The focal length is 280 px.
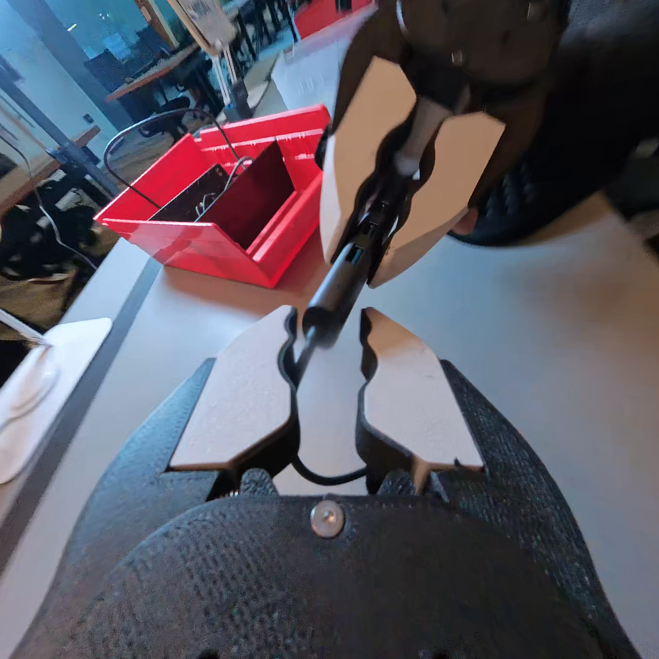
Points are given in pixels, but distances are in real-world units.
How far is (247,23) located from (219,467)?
729.6 centimetres

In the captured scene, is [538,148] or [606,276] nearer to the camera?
[606,276]

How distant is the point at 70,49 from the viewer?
3987 mm

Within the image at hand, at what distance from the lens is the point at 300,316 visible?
11.56 inches

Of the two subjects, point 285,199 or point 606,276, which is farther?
point 285,199

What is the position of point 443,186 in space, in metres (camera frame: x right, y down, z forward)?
(0.051, -0.064, 0.125)

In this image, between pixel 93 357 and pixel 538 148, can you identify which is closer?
pixel 538 148

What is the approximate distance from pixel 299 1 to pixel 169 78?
139.0cm

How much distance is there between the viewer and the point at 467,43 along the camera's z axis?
0.12 m

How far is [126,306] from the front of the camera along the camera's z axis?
433 millimetres

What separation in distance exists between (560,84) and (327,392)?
0.30 m

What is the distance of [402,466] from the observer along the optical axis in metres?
0.07

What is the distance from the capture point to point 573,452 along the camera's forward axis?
0.16m

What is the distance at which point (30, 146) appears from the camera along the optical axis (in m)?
3.77

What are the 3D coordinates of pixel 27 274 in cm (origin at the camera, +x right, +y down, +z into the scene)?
(-193.2, -35.3, 177.1)

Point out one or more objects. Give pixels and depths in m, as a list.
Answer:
- hub (335,285): 0.105 m
- red bin (214,214): 0.336 m

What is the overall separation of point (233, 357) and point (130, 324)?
0.40 metres

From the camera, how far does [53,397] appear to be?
0.36 m
